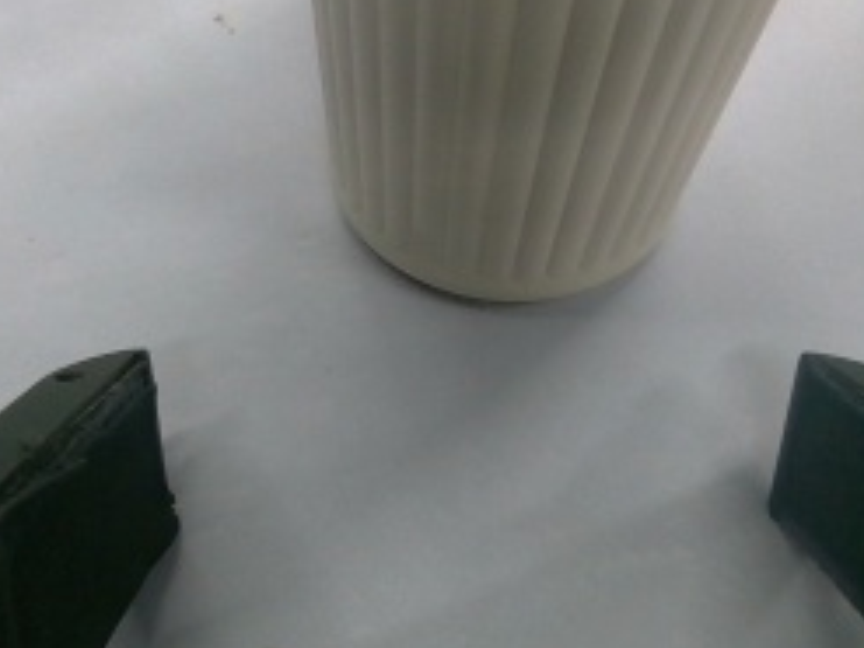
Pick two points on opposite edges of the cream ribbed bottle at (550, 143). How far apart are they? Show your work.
Actual size ≈ 5.0 cm
Endpoints: (330, 143), (704, 143)
Apparent size = 704 - 330 = 374 px
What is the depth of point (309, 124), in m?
0.131
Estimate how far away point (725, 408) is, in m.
0.110
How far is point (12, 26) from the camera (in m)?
0.140
